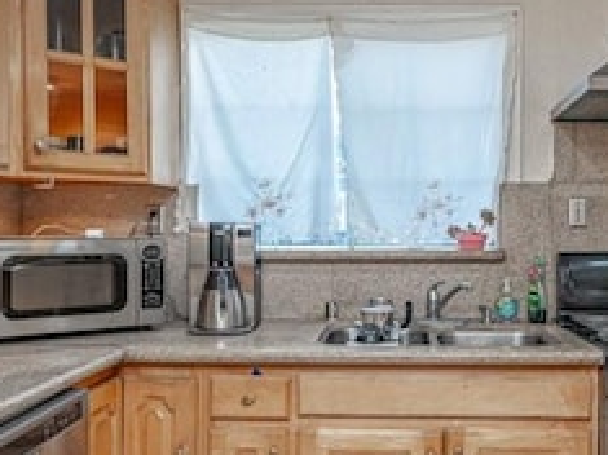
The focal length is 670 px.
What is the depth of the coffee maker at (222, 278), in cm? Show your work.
Opposite edges: (226, 222), (226, 336)
Actual span ≈ 39.5 cm
Span in the image = 336 - 222 = 114 px
Distance from the camera = focal length × actual span / span in the image = 670 × 39.5 / 114 = 232.1 cm
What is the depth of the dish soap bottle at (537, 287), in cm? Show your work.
Opposite edges: (537, 259), (537, 323)
Actual span ≈ 25.1 cm
Span in the image = 323 - 259 = 64 px
Distance from the camera = focal length × actual span / span in the image = 670 × 25.1 / 64 = 262.8 cm
